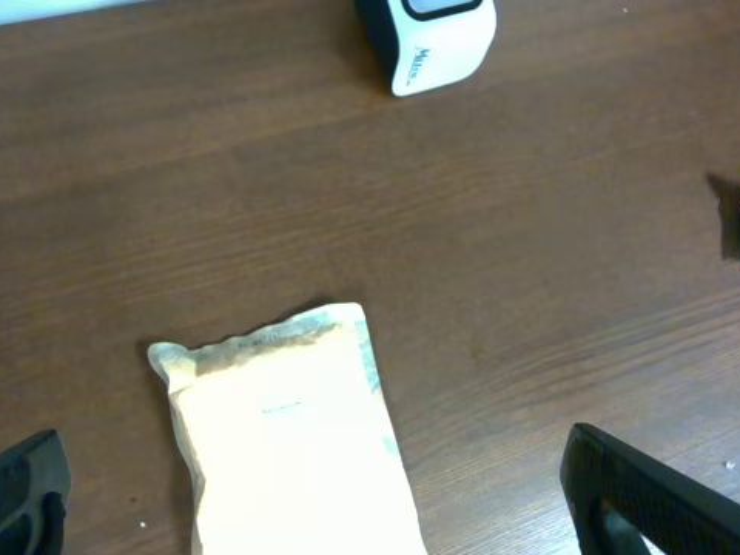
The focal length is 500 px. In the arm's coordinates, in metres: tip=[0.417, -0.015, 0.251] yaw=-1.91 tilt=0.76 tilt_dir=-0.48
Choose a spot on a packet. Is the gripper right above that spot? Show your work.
Packet: pixel (281, 417)
Going straight down, the gripper lands at: (267, 436)
Gap right in the picture ≈ 0.008 m
Gap up in the picture ≈ 0.012 m
Picture right, in the arm's axes = (cos(yaw), sin(yaw)) = (cos(-1.91), sin(-1.91)) = (-0.333, -0.943)
Picture up, in the arm's axes = (-sin(yaw), cos(yaw)) = (0.943, -0.333)
Move = gap right · picture right + gap up · picture up = 0.008 · (-0.333, -0.943) + 0.012 · (0.943, -0.333) = (0.009, -0.012) m
New position = tip + move = (0.417, -0.015) + (0.009, -0.012) = (0.426, -0.027) m
Distance to move = √(0.009² + (-0.012)²) = 0.015 m
Lined up (within 0.02 m)? 0.015 < 0.02, so yes
